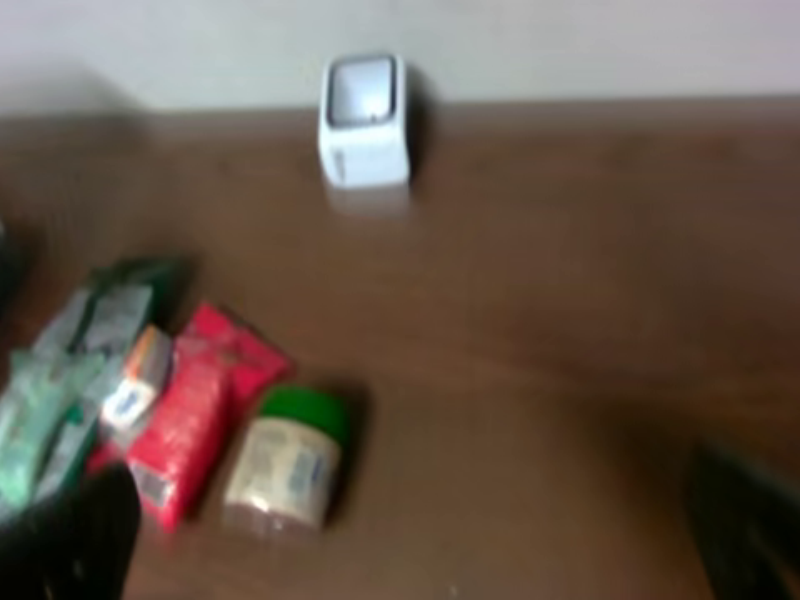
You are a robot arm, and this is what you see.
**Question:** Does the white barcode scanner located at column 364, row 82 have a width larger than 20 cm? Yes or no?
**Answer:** no

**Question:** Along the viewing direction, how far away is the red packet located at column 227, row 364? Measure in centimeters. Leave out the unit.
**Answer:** 42.3

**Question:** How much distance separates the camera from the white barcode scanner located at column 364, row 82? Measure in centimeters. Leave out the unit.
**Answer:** 53.7

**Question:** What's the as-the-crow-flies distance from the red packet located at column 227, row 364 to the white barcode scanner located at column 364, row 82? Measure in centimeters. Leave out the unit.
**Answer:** 30.6

